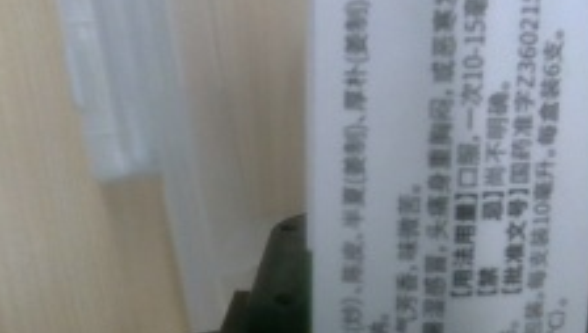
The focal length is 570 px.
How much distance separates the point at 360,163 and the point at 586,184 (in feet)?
0.08

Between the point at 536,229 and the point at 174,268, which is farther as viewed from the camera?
the point at 174,268

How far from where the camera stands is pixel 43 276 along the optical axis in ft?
0.82

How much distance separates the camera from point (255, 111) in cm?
24.6

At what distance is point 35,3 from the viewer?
0.24 m

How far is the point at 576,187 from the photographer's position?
0.06 m

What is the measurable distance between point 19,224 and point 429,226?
0.754ft

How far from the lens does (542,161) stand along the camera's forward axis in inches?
2.32

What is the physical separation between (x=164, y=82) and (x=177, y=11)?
29mm

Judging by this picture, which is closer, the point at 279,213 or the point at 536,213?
the point at 536,213

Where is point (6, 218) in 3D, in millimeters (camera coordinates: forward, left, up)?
(249, 120, -23)

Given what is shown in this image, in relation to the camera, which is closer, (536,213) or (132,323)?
(536,213)

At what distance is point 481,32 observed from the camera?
0.06m

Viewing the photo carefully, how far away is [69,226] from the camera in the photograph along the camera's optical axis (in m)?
0.25

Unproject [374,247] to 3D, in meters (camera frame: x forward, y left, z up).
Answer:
(0.061, -0.009, -0.009)

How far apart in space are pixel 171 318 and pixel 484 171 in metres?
0.22

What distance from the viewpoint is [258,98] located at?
0.24 meters

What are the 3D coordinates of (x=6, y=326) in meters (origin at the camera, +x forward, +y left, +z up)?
(0.251, 0.124, -0.070)

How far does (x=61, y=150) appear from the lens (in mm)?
247

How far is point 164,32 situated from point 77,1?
0.06m
